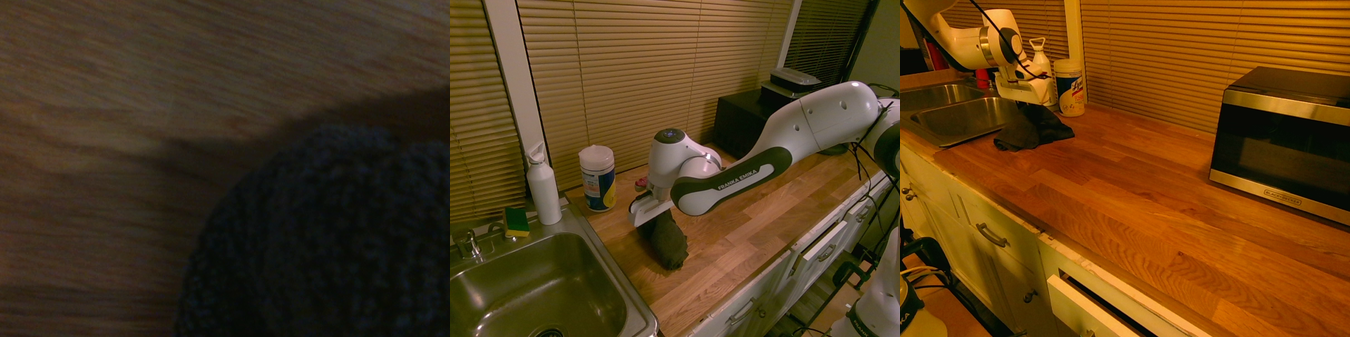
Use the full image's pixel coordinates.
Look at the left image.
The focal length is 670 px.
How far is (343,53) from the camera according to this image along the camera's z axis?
0.662ft

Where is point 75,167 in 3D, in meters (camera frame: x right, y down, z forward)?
(-0.043, 0.000, 0.197)

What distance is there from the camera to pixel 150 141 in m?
0.198

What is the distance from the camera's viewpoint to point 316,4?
20.4cm

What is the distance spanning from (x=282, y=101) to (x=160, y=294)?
6.6 centimetres

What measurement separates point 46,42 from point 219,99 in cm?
5.5

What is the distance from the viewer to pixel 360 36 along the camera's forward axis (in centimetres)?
20.2

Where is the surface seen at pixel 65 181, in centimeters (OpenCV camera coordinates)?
(-4.6, 0.4, 19.6)

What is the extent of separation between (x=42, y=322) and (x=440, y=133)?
126 millimetres

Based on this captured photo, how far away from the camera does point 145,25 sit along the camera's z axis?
203 millimetres

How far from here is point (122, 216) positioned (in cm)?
19.5

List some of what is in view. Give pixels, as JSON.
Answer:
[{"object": "knitted cloth", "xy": [375, 279]}]

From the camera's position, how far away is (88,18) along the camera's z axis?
0.203 m

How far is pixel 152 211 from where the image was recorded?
19.5cm

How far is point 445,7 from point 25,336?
15.5cm
